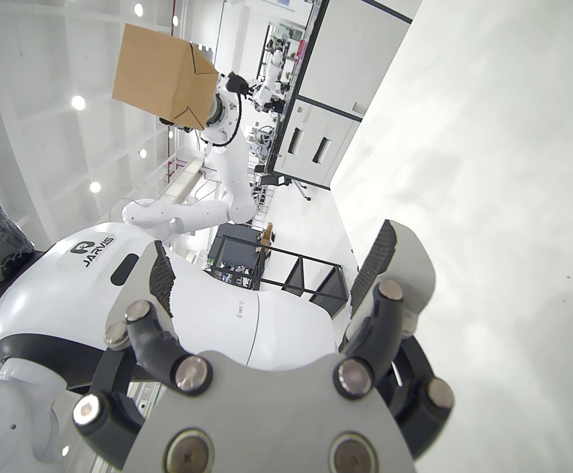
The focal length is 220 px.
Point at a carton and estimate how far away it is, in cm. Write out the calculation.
Position in the image: (163, 74)
Opposite edges: (154, 114), (176, 37)
Size in the image = √((176 - 154)² + (114 - 37)²) = 80 px
Actual size ≈ 8.2 cm
Distance = focal length × actual size / size in the image = 220 × 8.2 / 80 = 22.5 cm
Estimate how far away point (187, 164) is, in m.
6.579
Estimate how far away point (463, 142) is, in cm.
30.6
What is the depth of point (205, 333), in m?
0.385
